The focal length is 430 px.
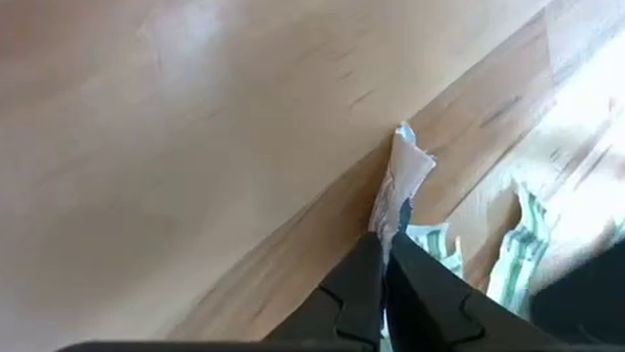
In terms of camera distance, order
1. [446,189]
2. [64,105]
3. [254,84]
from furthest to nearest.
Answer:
[446,189] → [254,84] → [64,105]

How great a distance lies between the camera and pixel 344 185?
0.12m

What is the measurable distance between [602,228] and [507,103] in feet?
0.47

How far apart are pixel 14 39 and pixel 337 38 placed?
0.222 feet

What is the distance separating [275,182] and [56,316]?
5.3 centimetres

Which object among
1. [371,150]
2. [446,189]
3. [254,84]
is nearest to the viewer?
[254,84]

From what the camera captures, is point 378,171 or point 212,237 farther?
point 378,171

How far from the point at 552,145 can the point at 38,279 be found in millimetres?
193

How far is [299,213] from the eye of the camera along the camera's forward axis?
0.379ft

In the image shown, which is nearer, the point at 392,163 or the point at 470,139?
the point at 392,163

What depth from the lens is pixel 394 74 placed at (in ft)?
0.41

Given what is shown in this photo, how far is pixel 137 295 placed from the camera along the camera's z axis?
0.10 meters

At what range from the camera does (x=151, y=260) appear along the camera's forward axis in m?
0.10

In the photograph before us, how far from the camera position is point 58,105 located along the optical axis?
80 mm

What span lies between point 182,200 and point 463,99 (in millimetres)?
99

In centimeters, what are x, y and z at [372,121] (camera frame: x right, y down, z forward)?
(1.7, -1.6, 12.3)

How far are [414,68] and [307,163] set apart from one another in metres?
0.05

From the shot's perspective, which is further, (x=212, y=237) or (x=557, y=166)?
(x=557, y=166)

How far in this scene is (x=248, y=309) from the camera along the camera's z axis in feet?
0.37

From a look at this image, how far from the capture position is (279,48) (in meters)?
0.10

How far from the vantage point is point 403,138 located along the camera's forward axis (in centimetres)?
12.5

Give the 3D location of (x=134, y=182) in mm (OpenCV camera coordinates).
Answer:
(-36, 1, 90)

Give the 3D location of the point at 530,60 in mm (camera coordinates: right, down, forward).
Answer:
(85, -45, 164)
